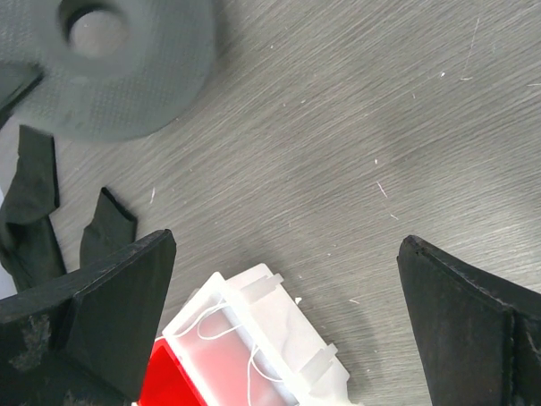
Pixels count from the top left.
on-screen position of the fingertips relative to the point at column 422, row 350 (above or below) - above
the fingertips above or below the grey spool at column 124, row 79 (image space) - below
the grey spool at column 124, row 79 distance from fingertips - 0.273 meters
